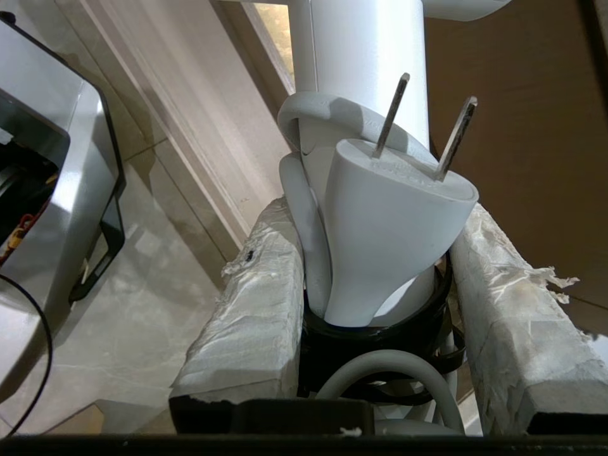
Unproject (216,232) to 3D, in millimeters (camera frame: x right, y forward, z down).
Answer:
(-209, 1026, 10)

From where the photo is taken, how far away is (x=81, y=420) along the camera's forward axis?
934mm

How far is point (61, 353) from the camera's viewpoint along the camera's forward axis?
0.926m

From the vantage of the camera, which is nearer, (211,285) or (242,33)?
(242,33)

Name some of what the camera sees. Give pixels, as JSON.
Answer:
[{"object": "white two-pin plug", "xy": [389, 209]}]

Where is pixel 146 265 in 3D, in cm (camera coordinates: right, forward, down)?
(-35.5, 97.8, 8.4)

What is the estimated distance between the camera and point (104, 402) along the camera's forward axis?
3.150 feet

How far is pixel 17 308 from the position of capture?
745 mm

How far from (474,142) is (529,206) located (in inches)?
4.88

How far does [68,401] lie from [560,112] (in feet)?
3.493

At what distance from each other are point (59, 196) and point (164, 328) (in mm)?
415

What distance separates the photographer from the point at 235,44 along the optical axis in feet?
2.392

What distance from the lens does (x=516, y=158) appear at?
535mm

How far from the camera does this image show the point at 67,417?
37.06 inches

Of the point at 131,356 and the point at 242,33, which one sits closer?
the point at 242,33

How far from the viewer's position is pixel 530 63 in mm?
426

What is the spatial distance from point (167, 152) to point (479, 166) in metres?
0.679
